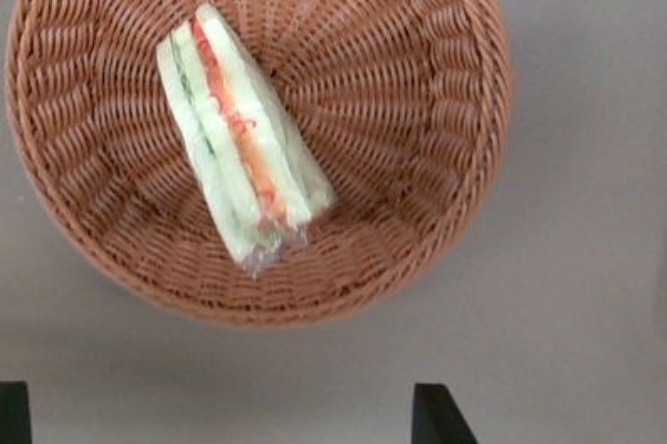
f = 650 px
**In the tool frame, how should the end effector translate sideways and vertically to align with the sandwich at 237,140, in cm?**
Left 0.6 centimetres, then up 4.4 centimetres.

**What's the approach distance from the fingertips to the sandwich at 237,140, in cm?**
About 19.1 centimetres.

